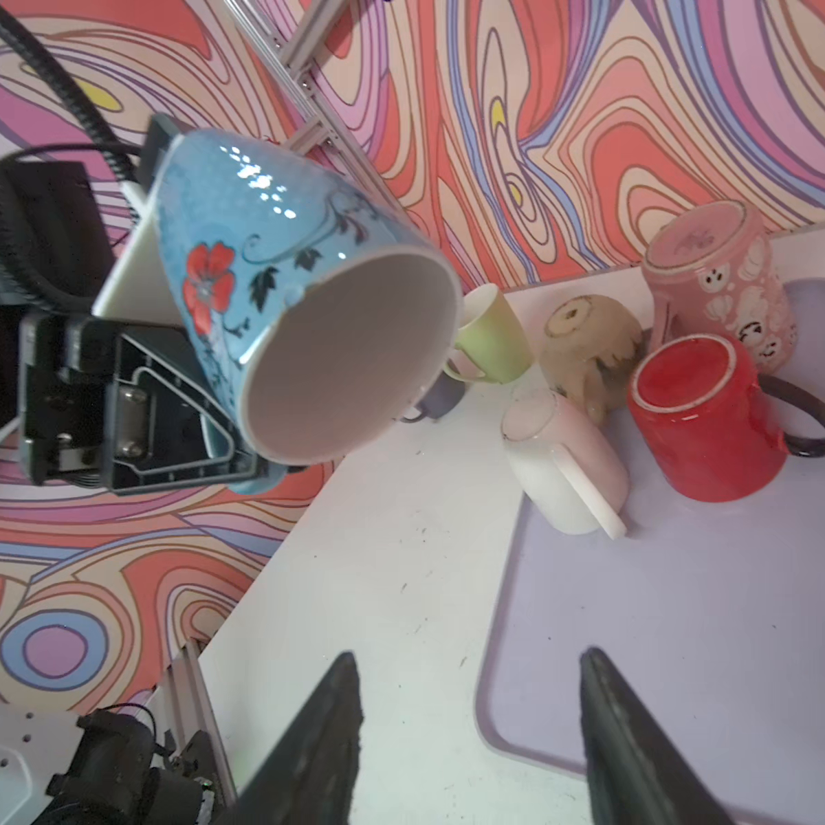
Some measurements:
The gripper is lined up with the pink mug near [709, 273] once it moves one hundred eighty-one millimetres to the right and twenty-two millimetres up.
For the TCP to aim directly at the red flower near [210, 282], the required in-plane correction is sixty-eight millimetres to the left and sixty millimetres up.
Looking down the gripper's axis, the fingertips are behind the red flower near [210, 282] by sixty-nine millimetres.
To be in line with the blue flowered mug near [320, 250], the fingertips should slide thirty-five millimetres to the left.
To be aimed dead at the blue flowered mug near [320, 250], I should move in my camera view up.
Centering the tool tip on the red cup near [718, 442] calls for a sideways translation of one hundred seventy-one millimetres to the right.
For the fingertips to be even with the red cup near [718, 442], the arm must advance one hundred ninety-six millimetres.
